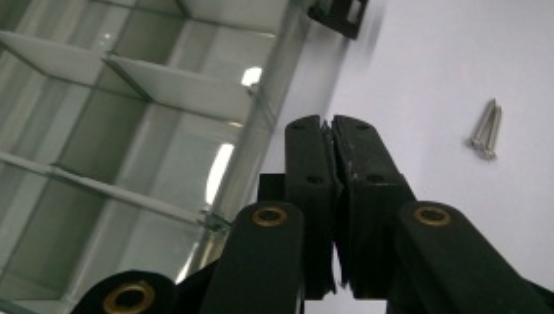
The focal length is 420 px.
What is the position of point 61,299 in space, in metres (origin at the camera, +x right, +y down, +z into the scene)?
(-0.089, 0.059, 0.179)

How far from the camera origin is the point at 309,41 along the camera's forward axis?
0.664 feet

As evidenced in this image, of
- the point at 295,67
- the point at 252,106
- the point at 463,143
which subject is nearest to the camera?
the point at 252,106

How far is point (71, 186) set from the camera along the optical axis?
0.167m

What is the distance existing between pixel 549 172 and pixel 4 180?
0.243m

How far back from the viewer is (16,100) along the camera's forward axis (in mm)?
221

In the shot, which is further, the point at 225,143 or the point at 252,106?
the point at 225,143

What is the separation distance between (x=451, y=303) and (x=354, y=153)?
0.039m

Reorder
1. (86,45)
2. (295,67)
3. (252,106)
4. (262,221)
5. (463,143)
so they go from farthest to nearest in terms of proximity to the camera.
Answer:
(86,45) > (295,67) > (463,143) > (252,106) > (262,221)

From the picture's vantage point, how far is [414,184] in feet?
0.564

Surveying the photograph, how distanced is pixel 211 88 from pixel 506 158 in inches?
4.80

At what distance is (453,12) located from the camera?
0.193m

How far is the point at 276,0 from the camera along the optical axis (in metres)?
0.179

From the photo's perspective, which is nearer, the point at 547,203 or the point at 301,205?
the point at 301,205

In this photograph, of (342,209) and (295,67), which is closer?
(342,209)

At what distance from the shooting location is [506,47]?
0.600 ft

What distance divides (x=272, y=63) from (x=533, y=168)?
0.370 ft

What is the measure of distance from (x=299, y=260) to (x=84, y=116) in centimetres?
13.1

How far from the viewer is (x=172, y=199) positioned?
0.619ft

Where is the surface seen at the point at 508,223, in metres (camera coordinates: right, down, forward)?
(0.090, 0.026, 0.161)

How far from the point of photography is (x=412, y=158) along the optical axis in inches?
6.90

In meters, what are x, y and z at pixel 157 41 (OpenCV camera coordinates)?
(-0.055, -0.053, 0.197)

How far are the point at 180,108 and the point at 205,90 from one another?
0.039 m
